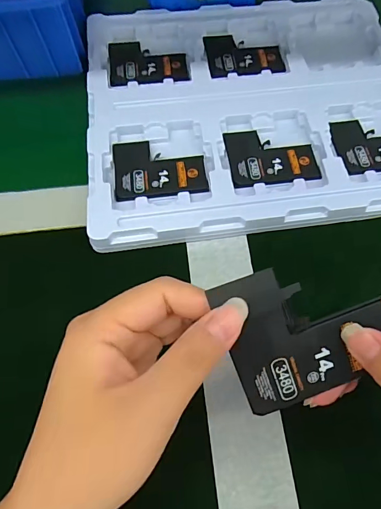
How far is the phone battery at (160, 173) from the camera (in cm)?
33.6
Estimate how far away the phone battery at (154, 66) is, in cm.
40.2
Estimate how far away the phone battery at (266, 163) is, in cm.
34.7
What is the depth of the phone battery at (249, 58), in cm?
41.0
